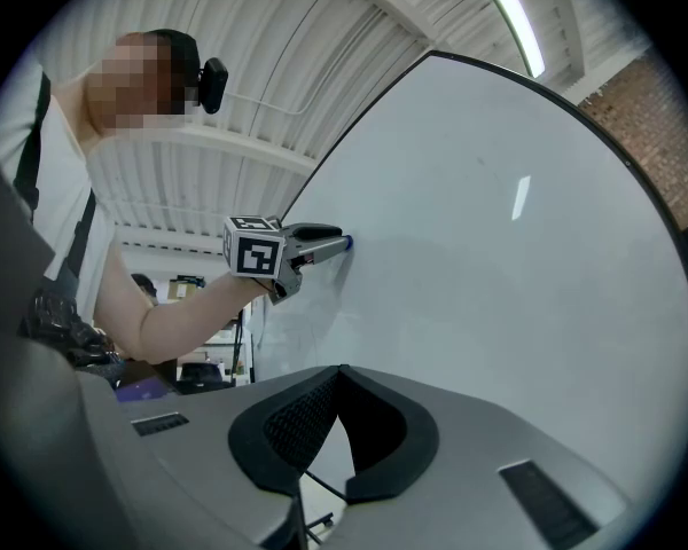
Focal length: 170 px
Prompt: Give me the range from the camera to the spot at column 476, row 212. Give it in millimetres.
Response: 174

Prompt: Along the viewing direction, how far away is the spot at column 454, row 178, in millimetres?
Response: 198

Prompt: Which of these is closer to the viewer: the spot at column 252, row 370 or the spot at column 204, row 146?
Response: spot at column 252, row 370

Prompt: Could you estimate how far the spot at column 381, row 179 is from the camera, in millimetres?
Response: 306

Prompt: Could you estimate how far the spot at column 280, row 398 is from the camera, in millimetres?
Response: 73

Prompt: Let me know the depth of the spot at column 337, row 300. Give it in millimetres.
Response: 346

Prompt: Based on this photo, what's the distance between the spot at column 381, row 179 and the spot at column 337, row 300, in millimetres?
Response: 255

